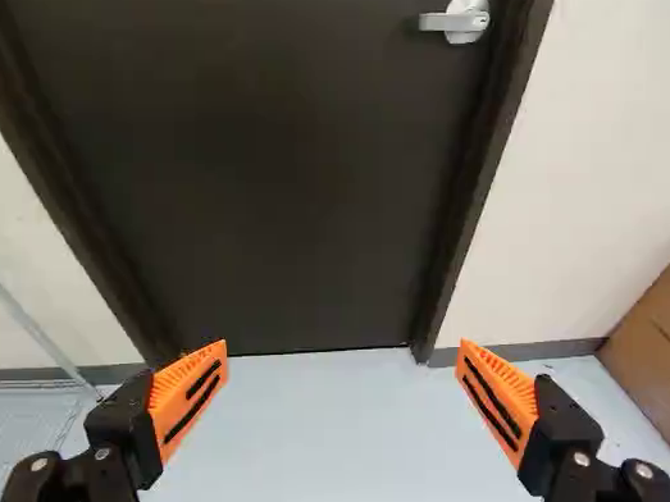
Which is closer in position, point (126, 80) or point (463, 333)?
point (126, 80)

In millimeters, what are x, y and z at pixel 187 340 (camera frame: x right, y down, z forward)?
(-537, 325, 1089)

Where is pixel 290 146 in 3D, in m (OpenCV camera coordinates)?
(-0.103, -0.236, 0.721)

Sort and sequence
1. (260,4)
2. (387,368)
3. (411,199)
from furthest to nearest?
(387,368) > (411,199) > (260,4)

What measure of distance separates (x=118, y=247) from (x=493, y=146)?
0.955 meters

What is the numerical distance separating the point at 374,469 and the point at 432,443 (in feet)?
0.646

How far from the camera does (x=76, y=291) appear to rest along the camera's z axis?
889 millimetres

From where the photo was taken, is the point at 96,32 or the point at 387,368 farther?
the point at 387,368

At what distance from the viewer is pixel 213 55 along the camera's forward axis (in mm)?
626

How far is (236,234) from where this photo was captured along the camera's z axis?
85.9cm

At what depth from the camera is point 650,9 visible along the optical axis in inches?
21.15

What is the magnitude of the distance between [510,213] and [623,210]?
1.004ft

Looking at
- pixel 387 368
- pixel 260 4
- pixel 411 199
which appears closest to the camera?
pixel 260 4

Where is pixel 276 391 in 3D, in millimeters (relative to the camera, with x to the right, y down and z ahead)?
(-203, 483, 1014)

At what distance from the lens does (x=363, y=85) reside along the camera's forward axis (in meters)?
0.653

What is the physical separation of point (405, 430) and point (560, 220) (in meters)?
0.746

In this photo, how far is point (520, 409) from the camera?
11.6 centimetres

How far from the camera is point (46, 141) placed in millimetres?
661

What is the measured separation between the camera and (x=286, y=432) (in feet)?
2.959

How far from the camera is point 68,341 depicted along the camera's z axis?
0.987 metres

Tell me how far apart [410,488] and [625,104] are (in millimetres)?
1033

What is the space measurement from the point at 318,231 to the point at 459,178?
1.255ft

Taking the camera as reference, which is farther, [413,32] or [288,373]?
[288,373]
